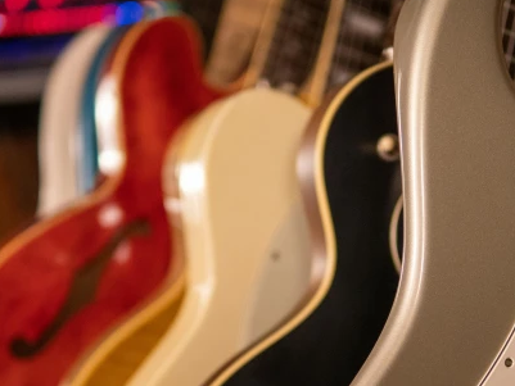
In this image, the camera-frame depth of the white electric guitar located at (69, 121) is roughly 149 centimetres.
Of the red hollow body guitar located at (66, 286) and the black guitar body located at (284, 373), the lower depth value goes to the black guitar body.
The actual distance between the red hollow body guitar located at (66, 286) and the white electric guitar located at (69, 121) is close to 26 centimetres.
